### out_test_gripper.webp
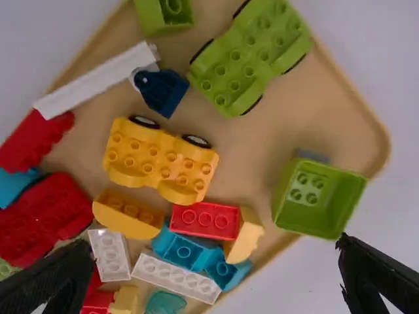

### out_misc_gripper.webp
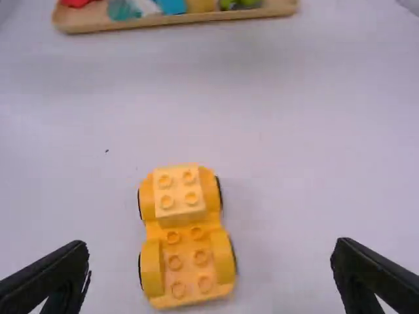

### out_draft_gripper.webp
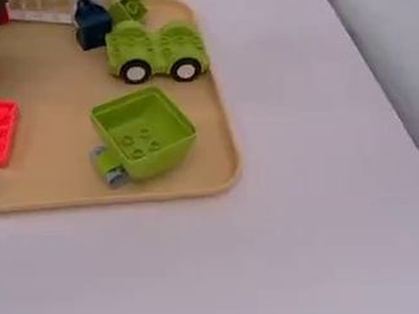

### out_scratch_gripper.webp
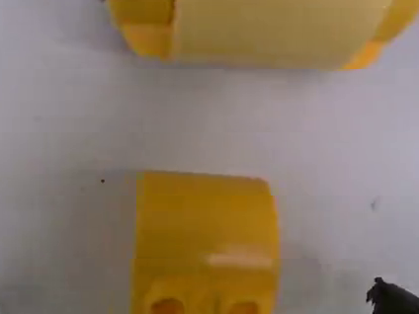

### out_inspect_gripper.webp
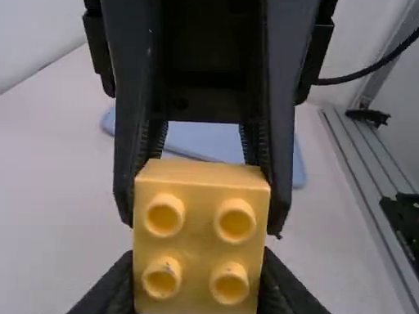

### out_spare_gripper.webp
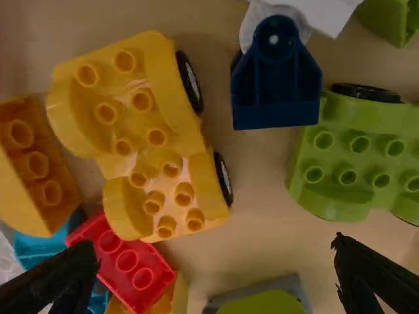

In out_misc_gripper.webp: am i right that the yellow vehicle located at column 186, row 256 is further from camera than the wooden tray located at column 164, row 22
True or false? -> False
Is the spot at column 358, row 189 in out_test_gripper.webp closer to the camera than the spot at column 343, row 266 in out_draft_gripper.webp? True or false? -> True
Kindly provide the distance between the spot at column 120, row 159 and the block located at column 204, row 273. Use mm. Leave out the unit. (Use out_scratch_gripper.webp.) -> 35
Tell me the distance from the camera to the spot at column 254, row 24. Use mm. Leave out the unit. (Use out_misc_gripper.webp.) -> 387
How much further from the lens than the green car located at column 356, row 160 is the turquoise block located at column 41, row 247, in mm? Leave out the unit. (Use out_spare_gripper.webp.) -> 28
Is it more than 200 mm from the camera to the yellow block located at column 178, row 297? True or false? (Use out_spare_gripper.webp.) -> False
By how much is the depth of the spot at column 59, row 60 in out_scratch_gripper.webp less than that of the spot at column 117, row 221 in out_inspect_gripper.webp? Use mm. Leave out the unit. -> 315
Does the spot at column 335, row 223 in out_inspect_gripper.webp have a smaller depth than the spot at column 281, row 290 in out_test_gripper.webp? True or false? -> False
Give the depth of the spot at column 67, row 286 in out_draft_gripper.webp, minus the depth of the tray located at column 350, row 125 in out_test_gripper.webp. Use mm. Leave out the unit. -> 93
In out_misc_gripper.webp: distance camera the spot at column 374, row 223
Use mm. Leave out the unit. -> 199
